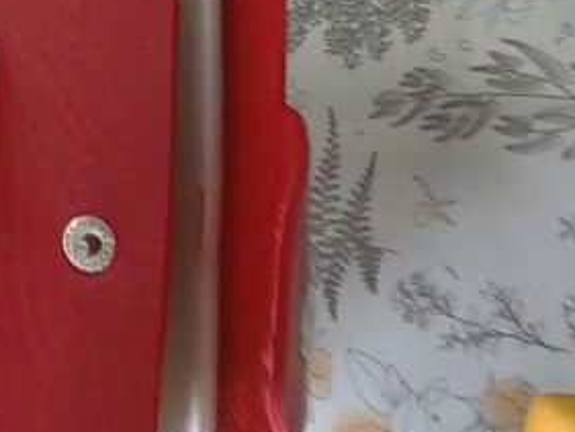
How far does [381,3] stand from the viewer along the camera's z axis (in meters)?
0.29

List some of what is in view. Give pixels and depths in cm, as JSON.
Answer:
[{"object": "pale pocket", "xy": [203, 258], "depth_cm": 13.1}]

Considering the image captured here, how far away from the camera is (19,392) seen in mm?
134

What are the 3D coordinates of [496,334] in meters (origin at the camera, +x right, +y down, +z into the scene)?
(0.063, 0.035, 0.252)

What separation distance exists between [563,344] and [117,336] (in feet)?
0.51

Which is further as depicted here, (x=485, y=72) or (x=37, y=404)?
(x=485, y=72)

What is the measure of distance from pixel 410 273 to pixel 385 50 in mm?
80

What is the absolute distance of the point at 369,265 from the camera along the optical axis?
0.934 ft

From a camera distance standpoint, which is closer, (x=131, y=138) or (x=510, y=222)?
(x=131, y=138)

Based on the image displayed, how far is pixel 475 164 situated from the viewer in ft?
0.86

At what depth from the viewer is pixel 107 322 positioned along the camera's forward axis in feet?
0.42

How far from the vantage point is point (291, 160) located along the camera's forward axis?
0.13 m

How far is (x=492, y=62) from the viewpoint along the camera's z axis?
0.26 metres

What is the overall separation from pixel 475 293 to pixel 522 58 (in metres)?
0.07

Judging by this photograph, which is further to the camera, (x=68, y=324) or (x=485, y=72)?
(x=485, y=72)

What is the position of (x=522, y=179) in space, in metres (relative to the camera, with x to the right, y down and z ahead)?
(0.072, -0.012, 0.251)

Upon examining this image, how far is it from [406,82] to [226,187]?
164mm

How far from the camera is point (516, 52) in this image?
256 mm
